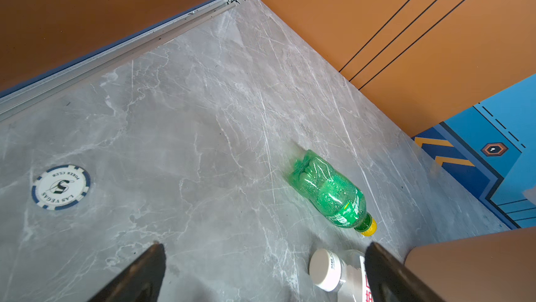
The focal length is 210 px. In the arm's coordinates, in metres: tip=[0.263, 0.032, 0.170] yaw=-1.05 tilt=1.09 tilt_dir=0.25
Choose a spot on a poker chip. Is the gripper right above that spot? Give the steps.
Poker chip: pixel (60, 187)
Going straight down, the gripper lands at: (191, 269)
Offset right in the image ≈ -0.131 m
Offset up in the image ≈ 0.061 m
Image right, in the arm's axes = (cos(yaw), sin(yaw)) = (cos(-1.05), sin(-1.05)) = (0.498, -0.867)
Image up, in the arm's axes = (-sin(yaw), cos(yaw)) = (0.867, 0.498)
Move = offset right × image right + offset up × image up = -0.131 × (0.498, -0.867) + 0.061 × (0.867, 0.498) = (-0.012, 0.144) m
Goal = tip + move = (0.263, 0.032) + (-0.012, 0.144) = (0.251, 0.176) m
Distance to move = √((-0.012)² + 0.144²) = 0.144 m
Lined up (within 0.02 m)? 0.144 ≥ 0.02, so no
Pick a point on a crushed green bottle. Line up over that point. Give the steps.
Crushed green bottle: pixel (334, 195)
Going straight down, the gripper lands at: (191, 269)
Offset right in the image ≈ 0.161 m
Offset up in the image ≈ 0.079 m
Image right, in the arm's axes = (cos(yaw), sin(yaw)) = (cos(-1.05), sin(-1.05)) = (0.498, -0.867)
Image up, in the arm's axes = (-sin(yaw), cos(yaw)) = (0.867, 0.498)
Move = offset right × image right + offset up × image up = 0.161 × (0.498, -0.867) + 0.079 × (0.867, 0.498) = (0.149, -0.100) m
Goal = tip + move = (0.263, 0.032) + (0.149, -0.100) = (0.412, -0.068) m
Distance to move = √(0.149² + (-0.100)²) = 0.179 m
Lined up already (within 0.02 m)? 0.179 ≥ 0.02, so no
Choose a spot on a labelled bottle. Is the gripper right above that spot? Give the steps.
Labelled bottle: pixel (336, 272)
Going straight down, the gripper lands at: (191, 269)
Offset right in the image ≈ 0.156 m
Offset up in the image ≈ -0.003 m
Image right, in the arm's axes = (cos(yaw), sin(yaw)) = (cos(-1.05), sin(-1.05)) = (0.498, -0.867)
Image up, in the arm's axes = (-sin(yaw), cos(yaw)) = (0.867, 0.498)
Move = offset right × image right + offset up × image up = 0.156 × (0.498, -0.867) + (-0.003) × (0.867, 0.498) = (0.075, -0.137) m
Goal = tip + move = (0.263, 0.032) + (0.075, -0.137) = (0.338, -0.105) m
Distance to move = √(0.075² + (-0.137)²) = 0.156 m
Lined up (within 0.02 m)? 0.156 ≥ 0.02, so no
